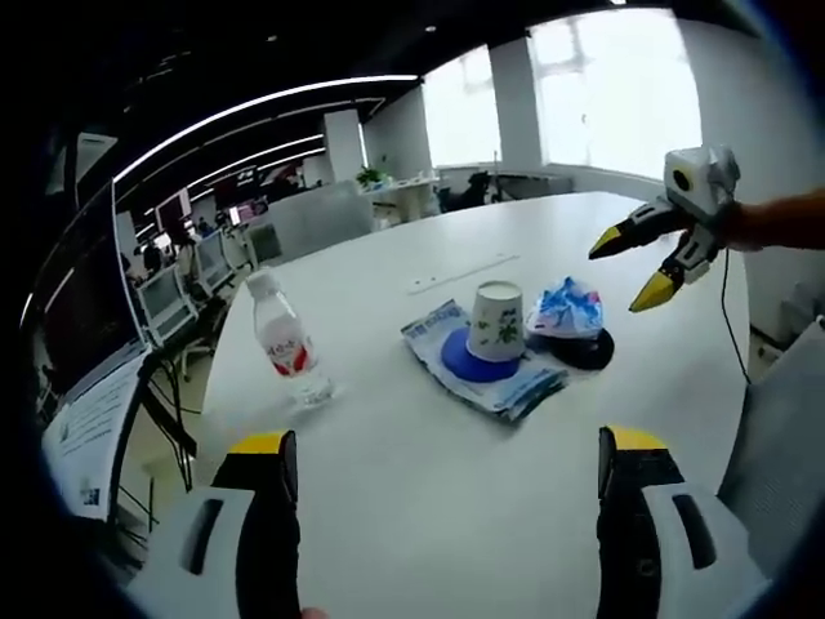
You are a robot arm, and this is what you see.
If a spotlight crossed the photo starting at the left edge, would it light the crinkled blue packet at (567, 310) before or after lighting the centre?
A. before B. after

B. after

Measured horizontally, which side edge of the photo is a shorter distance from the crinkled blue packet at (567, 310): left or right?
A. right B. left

A. right

